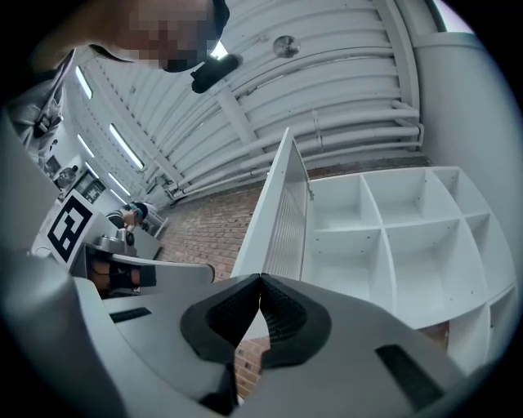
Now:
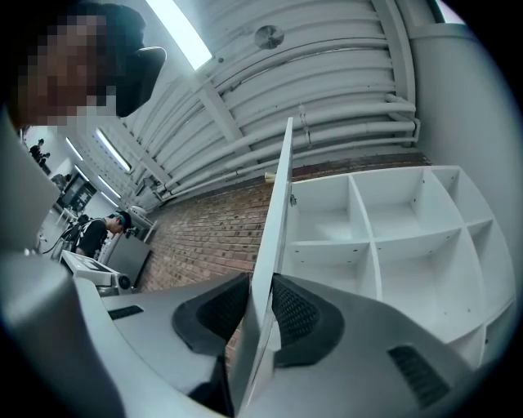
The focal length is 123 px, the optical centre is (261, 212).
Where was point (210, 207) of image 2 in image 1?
[224, 205]
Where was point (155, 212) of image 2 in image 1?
[166, 210]
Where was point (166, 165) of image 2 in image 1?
[179, 164]
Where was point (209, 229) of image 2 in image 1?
[224, 226]
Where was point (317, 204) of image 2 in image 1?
[331, 201]
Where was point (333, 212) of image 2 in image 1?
[345, 209]
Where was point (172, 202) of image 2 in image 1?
[183, 201]
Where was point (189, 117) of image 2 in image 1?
[205, 118]
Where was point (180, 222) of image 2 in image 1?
[192, 219]
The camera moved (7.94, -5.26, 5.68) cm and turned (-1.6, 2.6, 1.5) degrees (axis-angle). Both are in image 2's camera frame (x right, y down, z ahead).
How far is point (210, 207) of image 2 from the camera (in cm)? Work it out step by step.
In image 1: (224, 205)
Lens distortion: small
With the camera's turn undone = (224, 205) rotated by (1.6, -2.6, -1.5) degrees = (218, 202)
Disparity in x = 218 - 210 = 8 px, too small to triangulate
Depth ≈ 146.2 cm
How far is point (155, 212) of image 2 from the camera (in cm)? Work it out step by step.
In image 1: (166, 210)
Lens distortion: too large to triangulate
Depth ≈ 275.8 cm
